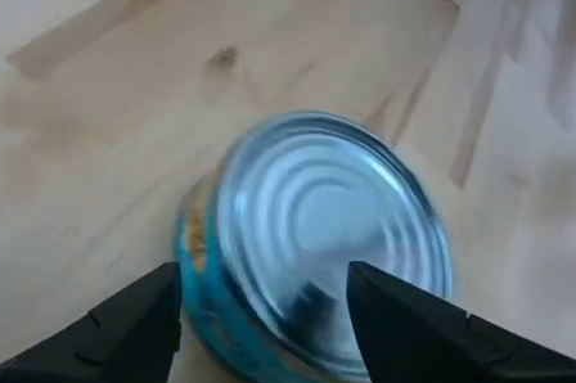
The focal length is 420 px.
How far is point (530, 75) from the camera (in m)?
0.29
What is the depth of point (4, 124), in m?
0.12
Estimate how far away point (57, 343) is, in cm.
6.4
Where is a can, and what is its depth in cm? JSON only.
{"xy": [310, 202], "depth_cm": 11.9}
